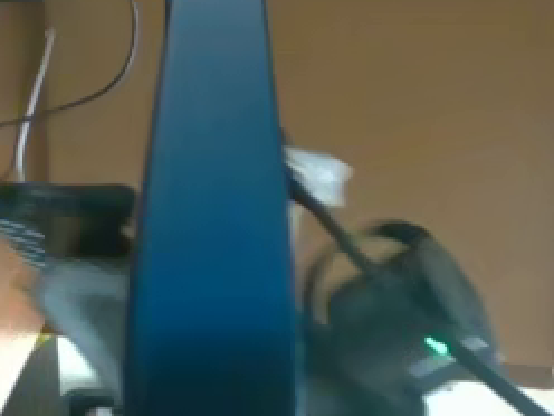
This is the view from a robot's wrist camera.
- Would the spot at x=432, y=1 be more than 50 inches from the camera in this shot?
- no
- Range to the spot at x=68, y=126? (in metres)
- 0.99 metres
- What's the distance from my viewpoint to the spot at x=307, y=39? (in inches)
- 37 inches
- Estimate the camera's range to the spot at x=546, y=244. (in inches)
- 41 inches
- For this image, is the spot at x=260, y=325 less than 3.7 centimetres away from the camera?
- no
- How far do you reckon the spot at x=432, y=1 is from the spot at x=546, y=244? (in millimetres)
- 377 millimetres
